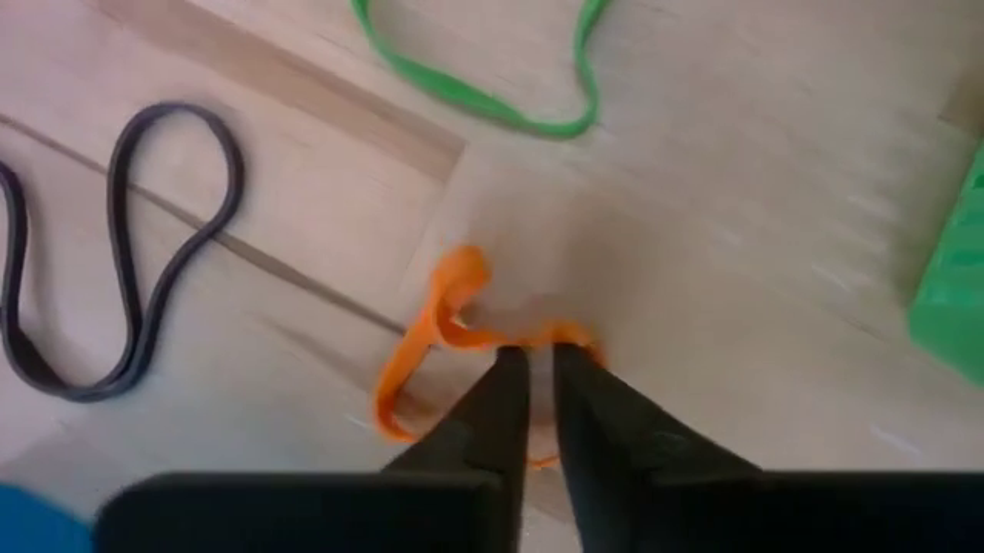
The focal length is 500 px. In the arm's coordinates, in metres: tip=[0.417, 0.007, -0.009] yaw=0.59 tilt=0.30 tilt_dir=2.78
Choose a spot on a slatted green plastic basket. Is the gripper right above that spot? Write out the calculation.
Slatted green plastic basket: at (947, 304)
Going straight down, the gripper lands at: (542, 368)
Gap right in the picture ≈ 0.072 m
Gap up in the picture ≈ 0.017 m
Picture right, in the arm's axes = (cos(yaw), sin(yaw)) = (cos(0.59), sin(0.59)) = (0.831, 0.556)
Picture up, in the arm's axes = (-sin(yaw), cos(yaw)) = (-0.556, 0.831)
Move = gap right · picture right + gap up · picture up = 0.072 · (0.831, 0.556) + 0.017 · (-0.556, 0.831) = (0.050, 0.054) m
Goal = tip + move = (0.417, 0.007) + (0.050, 0.054) = (0.467, 0.061) m
Distance to move = √(0.050² + 0.054²) = 0.074 m
Lined up (within 0.02 m)? 0.074 ≥ 0.02, so no
